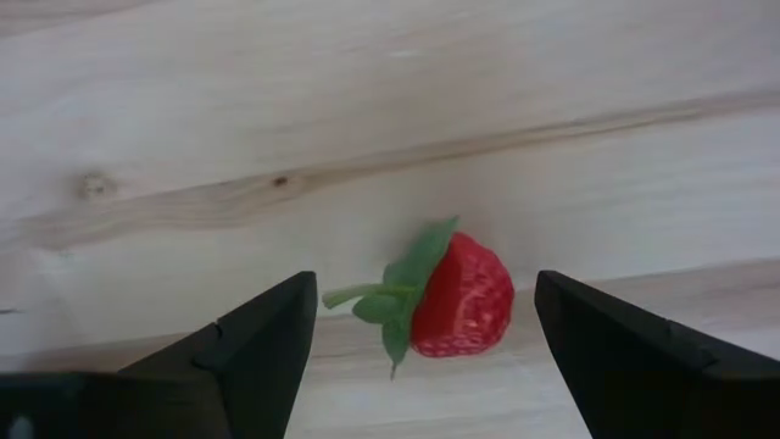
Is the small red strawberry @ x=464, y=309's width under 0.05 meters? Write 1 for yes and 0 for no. 1
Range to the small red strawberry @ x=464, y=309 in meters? 0.090 meters
